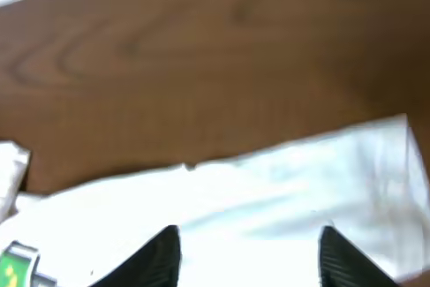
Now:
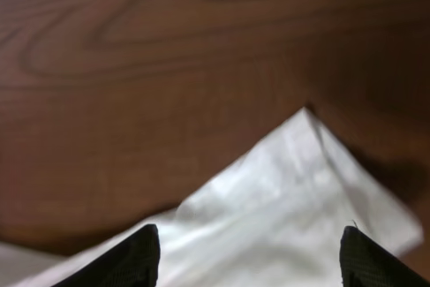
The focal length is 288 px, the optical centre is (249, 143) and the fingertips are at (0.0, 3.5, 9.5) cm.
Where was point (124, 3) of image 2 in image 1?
[157, 17]
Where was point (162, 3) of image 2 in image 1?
[192, 18]
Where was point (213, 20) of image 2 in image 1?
[237, 37]
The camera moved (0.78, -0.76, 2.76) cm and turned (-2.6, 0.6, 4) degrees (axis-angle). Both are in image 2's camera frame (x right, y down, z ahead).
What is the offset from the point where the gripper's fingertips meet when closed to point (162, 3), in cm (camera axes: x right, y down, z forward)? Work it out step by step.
Match in image 1: (192, 18)
Lens distortion: small
Corrected for the turn = (192, 18) rotated by (2.6, -0.6, -4) degrees = (178, 6)
Disparity in x = 178 - 162 = 16 px
Pixels from centre = 178 - 249 = -71 px
Depth = (focal length · move right - pixels from centre · move ahead) / disparity = (288 · 0.78 - (-71) · 2.76) / 16 = (224.64 - (-195.96)) / 16 = 420.6 / 16 = 26.3 cm
Right of the camera ≈ -8.1 cm
Down from the camera ≈ -13.0 cm
Offset = (right, down, depth) - fingertips = (-8.1, -13.0, 26.3) - (0.0, 3.5, 9.5) = (-8.1, -16.5, 16.8) cm
Would closing now pinch that exact spot? no
